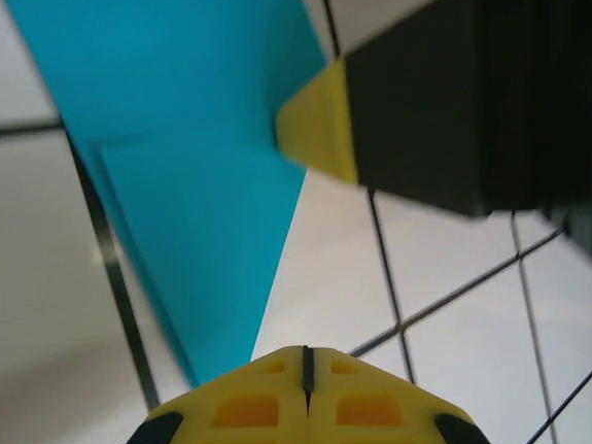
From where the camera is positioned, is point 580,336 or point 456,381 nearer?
point 456,381

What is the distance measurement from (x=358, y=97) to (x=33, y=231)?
0.297 ft

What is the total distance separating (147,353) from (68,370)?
20 mm

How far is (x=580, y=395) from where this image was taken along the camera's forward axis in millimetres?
256

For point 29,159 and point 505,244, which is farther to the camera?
point 505,244

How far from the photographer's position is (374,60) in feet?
0.337

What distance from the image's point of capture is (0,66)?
10.2 centimetres

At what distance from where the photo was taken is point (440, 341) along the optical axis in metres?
0.185

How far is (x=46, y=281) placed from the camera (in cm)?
10.5

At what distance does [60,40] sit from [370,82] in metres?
0.083

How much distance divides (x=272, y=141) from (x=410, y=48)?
59 mm

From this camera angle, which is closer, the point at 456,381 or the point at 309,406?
the point at 309,406

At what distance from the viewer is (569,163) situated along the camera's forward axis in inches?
3.62

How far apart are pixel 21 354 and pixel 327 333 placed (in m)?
0.095

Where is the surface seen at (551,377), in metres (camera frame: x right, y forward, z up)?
(0.152, 0.238, -0.093)

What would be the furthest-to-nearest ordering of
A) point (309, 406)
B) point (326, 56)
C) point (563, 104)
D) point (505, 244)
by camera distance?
point (505, 244)
point (326, 56)
point (563, 104)
point (309, 406)

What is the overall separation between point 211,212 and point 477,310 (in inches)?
5.74

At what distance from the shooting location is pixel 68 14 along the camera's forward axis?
110 mm

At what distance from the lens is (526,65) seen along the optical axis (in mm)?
98

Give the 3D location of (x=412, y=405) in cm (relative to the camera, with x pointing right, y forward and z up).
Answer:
(1.9, 6.6, -3.0)

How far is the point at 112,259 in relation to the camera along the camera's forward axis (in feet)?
0.373

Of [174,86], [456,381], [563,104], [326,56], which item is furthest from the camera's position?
[456,381]

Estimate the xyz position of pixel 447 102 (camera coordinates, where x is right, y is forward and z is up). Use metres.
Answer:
(0.037, 0.097, 0.029)
